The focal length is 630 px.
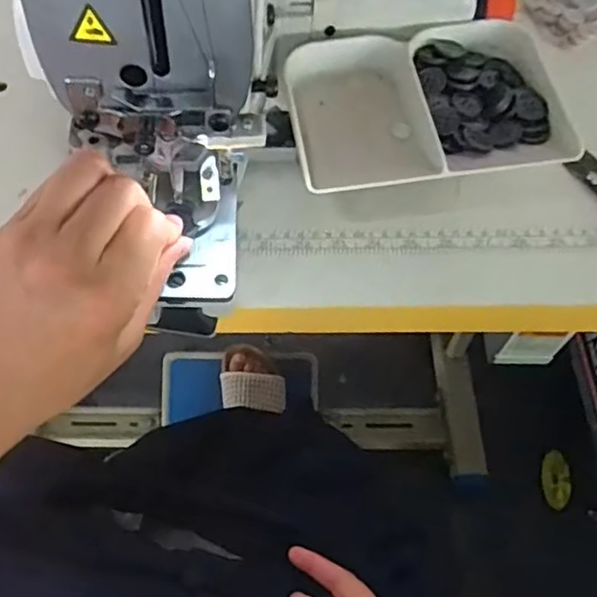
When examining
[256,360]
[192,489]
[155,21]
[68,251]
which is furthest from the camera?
[256,360]

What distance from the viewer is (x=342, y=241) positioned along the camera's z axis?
461mm

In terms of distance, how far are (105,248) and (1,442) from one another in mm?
96

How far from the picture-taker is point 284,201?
0.48m

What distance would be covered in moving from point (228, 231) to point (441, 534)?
1152 millimetres

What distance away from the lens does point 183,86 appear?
224mm

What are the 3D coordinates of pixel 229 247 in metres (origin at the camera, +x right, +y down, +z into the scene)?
(-0.035, -0.025, 0.316)

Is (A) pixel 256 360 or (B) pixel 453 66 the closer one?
(B) pixel 453 66

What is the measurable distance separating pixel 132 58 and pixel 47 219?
7.2cm

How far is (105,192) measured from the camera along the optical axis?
0.844 feet

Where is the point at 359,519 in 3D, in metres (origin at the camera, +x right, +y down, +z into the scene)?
(0.051, 0.185, 0.522)

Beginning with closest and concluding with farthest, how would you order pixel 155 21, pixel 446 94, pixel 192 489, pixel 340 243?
pixel 155 21 < pixel 446 94 < pixel 340 243 < pixel 192 489

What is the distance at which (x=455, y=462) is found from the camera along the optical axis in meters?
1.04

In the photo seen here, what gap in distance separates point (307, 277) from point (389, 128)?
0.359ft

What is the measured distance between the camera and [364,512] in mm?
534

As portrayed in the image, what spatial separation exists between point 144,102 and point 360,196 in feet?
0.88

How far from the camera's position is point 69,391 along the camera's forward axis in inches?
10.00

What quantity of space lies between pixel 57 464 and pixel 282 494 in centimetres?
18.6

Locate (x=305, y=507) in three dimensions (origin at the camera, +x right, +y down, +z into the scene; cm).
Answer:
(0.6, 17.3, 51.3)

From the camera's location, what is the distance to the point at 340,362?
121.2 cm

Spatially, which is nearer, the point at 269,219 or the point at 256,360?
the point at 269,219

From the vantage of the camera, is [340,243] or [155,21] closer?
[155,21]

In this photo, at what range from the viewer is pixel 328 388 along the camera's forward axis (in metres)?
1.22
